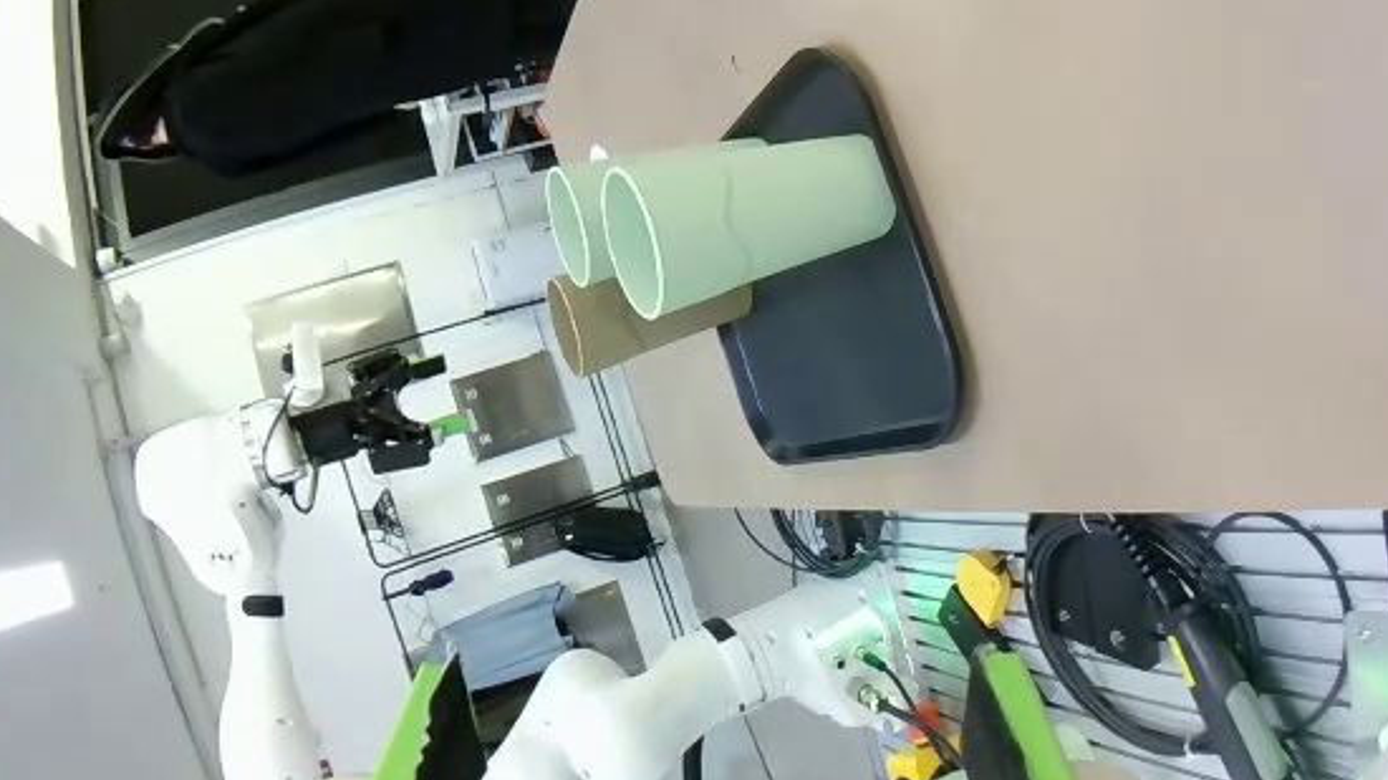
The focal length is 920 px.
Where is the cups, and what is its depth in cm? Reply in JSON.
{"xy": [748, 223], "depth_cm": 48.5}
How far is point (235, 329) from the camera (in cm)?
384.0
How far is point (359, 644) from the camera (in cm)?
385.9
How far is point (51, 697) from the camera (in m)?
2.237
